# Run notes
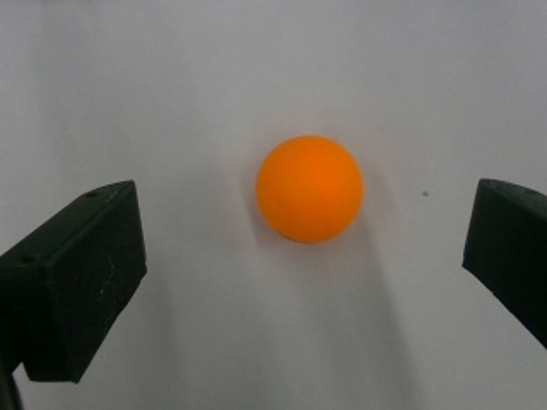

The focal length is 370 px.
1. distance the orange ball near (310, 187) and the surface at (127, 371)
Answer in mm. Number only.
106
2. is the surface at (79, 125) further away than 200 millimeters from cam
No.
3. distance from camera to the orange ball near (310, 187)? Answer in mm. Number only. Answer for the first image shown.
124
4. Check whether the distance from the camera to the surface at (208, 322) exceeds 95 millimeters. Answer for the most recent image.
Yes.
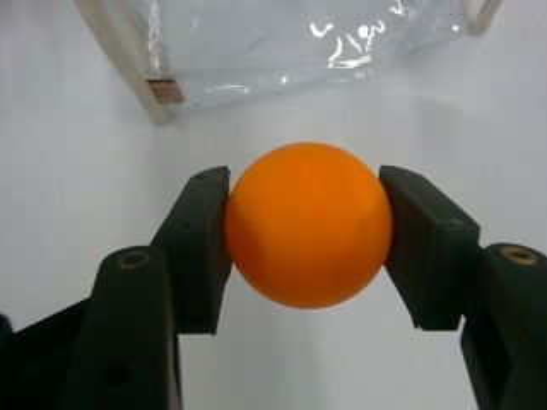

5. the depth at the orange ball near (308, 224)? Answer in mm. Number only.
87
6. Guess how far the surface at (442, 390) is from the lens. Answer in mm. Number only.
254
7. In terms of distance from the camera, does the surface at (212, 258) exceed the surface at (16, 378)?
Yes.
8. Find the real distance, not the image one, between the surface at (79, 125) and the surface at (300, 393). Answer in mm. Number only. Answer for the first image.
149
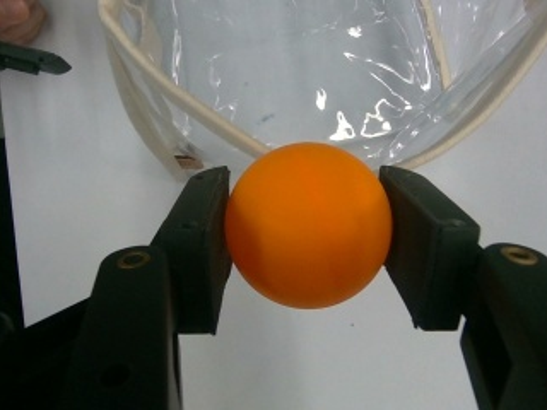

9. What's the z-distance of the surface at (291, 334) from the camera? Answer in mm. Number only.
315
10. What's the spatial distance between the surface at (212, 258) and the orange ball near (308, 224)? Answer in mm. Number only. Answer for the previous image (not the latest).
23
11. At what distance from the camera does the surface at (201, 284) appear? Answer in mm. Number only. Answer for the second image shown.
80
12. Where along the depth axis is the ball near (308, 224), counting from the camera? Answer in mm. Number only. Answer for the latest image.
88
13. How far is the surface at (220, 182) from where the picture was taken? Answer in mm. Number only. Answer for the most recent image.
104
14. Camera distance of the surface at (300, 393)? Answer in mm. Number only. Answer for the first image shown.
148
